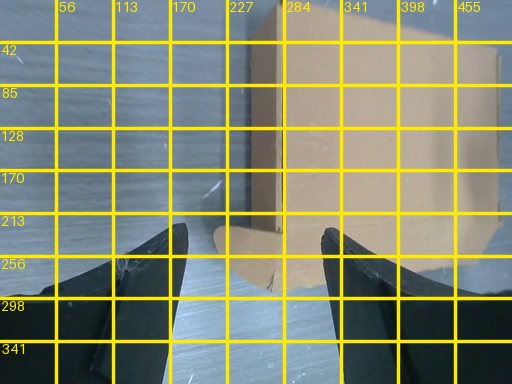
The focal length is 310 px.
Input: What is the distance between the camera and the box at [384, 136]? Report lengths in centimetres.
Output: 27.4cm
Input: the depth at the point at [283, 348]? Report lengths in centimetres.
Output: 31.4cm
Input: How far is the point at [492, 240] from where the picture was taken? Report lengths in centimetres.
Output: 42.5cm
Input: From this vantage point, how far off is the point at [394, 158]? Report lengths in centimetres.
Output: 27.9cm
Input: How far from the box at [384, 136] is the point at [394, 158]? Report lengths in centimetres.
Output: 2.2cm
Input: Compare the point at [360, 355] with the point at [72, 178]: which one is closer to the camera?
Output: the point at [360, 355]
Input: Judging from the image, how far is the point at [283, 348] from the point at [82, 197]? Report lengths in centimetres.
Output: 23.6cm
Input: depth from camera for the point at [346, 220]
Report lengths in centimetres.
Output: 26.1cm
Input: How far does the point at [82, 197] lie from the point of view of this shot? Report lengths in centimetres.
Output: 24.8cm
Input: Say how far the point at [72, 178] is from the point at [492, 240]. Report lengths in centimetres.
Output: 50.8cm
